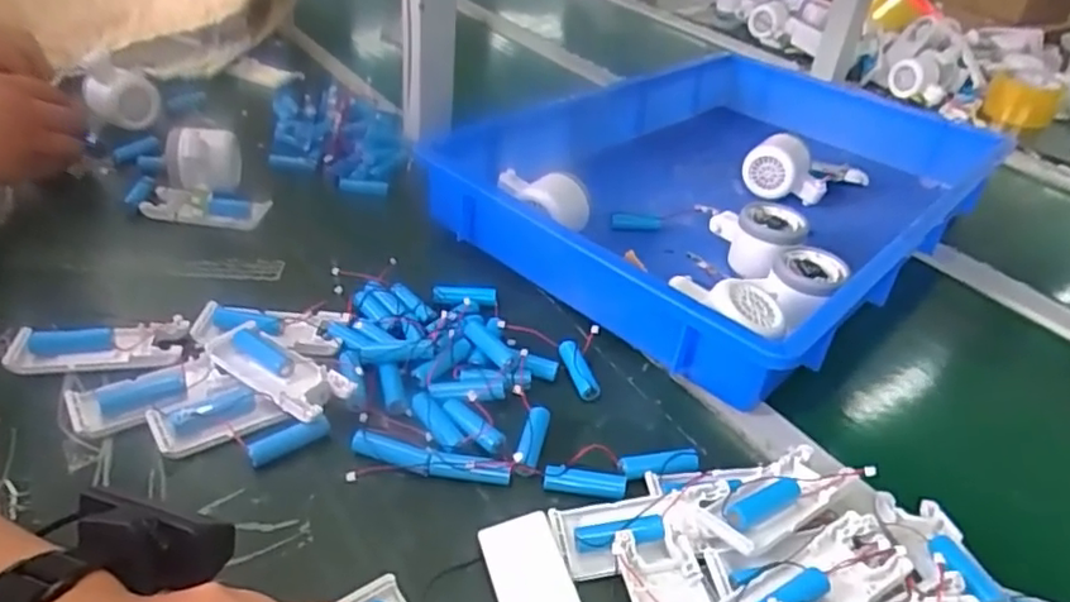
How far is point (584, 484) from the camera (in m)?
0.44
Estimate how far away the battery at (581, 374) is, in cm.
52.3
